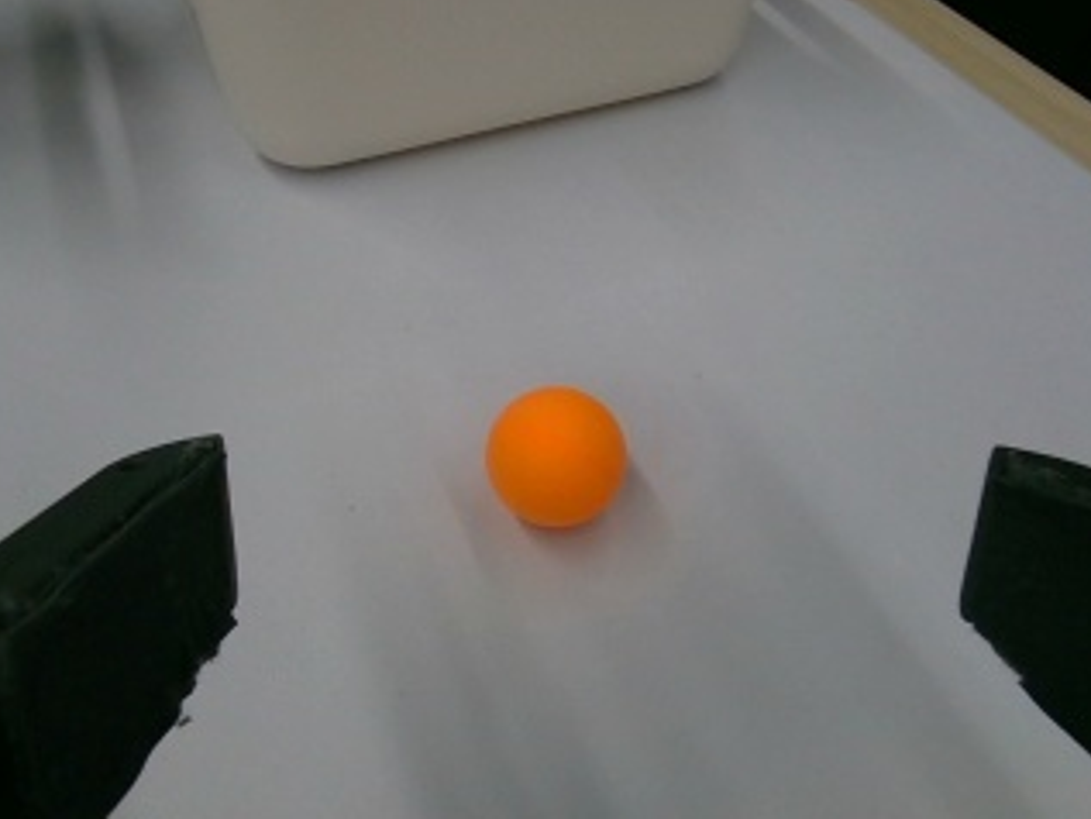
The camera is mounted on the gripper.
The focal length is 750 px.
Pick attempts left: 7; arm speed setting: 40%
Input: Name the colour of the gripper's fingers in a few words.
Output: Black or very dark green
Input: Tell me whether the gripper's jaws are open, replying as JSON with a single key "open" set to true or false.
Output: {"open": true}
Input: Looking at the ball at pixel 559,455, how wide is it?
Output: Best guess: 1.5 inches.
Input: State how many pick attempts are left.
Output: There are 7 pick attempts left.
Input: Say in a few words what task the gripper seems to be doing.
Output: Picking up a small ball
